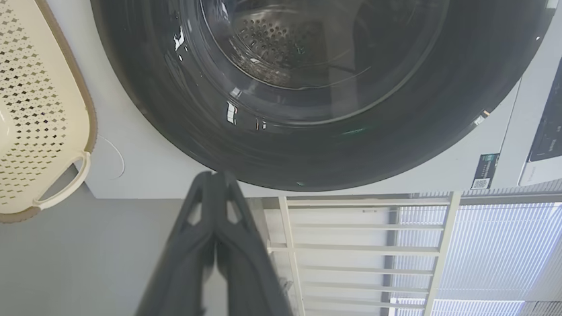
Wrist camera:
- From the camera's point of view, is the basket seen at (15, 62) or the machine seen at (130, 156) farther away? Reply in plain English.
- The machine is farther.
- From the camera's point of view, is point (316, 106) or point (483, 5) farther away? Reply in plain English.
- Point (316, 106) is farther.
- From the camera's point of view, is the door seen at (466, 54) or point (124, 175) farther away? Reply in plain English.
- Point (124, 175) is farther.
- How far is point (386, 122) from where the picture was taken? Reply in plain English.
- About 41.5 cm.
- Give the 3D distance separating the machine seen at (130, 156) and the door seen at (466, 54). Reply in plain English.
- About 46.8 cm apart.
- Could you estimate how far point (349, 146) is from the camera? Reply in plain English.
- Roughly 43.0 cm from the viewpoint.
